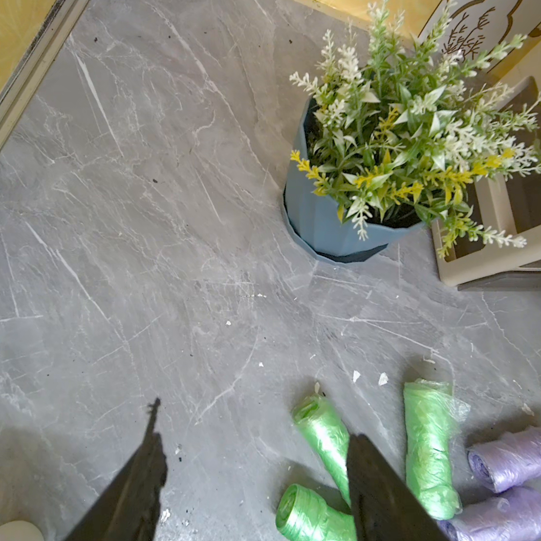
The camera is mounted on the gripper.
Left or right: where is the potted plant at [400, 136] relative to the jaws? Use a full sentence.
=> The potted plant at [400, 136] is positioned to the gripper's right.
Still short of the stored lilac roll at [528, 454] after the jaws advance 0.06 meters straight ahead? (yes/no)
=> yes
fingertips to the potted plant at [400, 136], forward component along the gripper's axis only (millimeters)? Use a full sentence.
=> The fingertips would come level with the potted plant at [400, 136] after a forward move of 169 millimeters.
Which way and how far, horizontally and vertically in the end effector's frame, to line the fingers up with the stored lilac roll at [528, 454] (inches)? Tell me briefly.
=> Go 10.2 inches to the right and 7.8 inches down.
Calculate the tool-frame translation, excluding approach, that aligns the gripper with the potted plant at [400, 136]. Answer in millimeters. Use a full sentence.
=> Move the gripper 99 millimeters to the right and 62 millimeters up.
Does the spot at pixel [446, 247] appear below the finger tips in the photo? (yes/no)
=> No.
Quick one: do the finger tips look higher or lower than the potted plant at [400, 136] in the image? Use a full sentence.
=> The finger tips are lower in the image.
